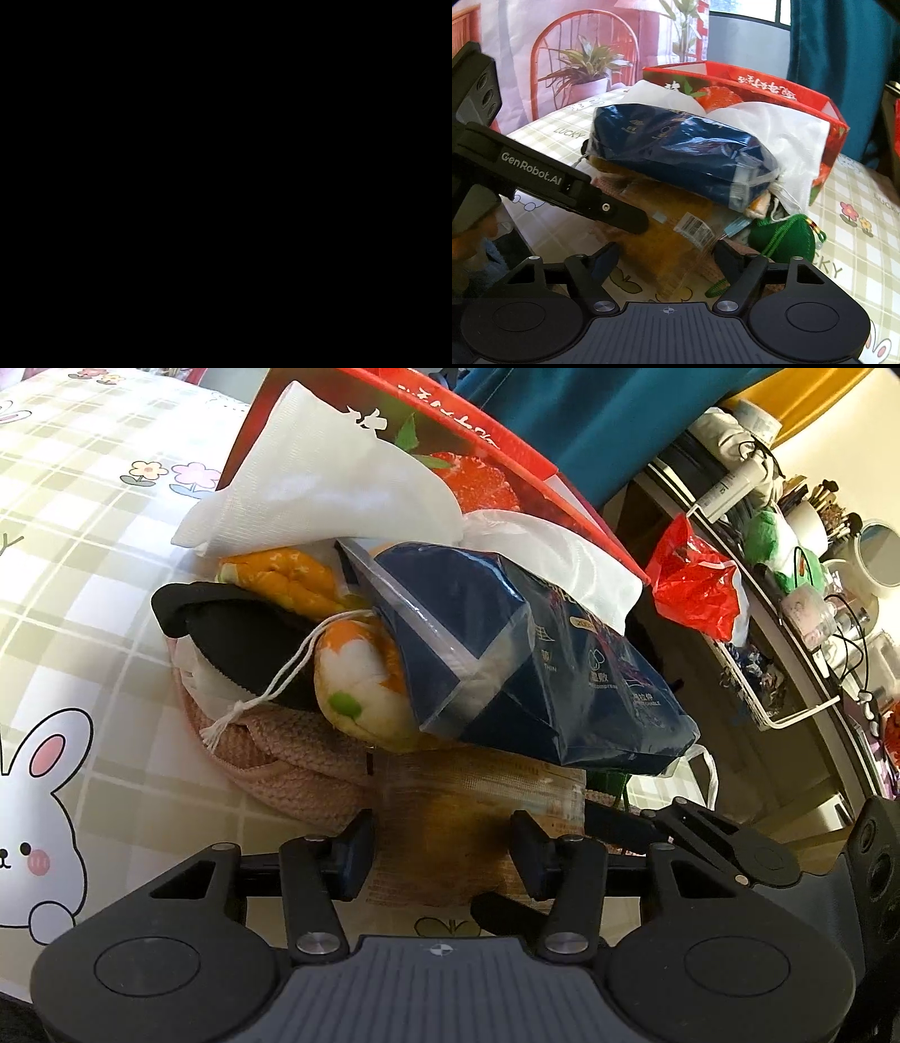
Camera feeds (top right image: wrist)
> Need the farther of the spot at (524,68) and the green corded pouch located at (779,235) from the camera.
The spot at (524,68).
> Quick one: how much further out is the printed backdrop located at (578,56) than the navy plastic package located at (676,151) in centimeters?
35.2cm.
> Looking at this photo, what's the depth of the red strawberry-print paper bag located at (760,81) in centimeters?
37.1cm.
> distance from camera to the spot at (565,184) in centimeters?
9.5cm.
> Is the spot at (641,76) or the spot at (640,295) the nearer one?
The spot at (640,295).
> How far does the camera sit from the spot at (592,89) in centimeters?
58.3cm.
